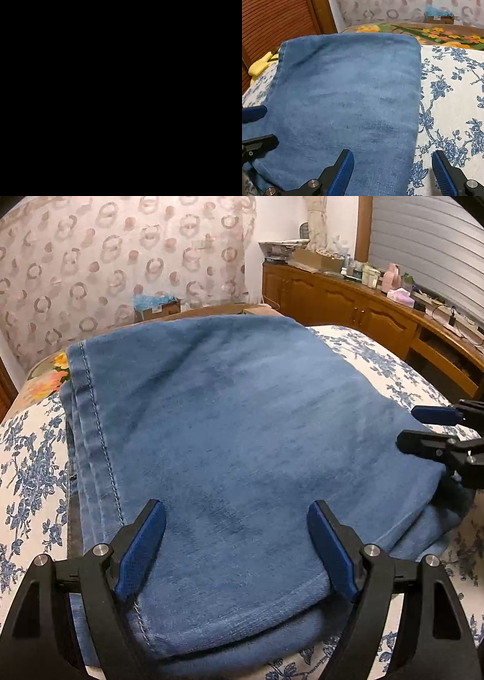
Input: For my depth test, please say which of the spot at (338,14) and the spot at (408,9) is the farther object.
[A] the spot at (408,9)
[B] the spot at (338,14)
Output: B
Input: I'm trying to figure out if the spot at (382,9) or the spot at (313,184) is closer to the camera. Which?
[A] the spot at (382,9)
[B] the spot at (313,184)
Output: B
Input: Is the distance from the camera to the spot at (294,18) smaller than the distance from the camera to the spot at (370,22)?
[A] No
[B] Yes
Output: B
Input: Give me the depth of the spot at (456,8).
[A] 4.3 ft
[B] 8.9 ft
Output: A
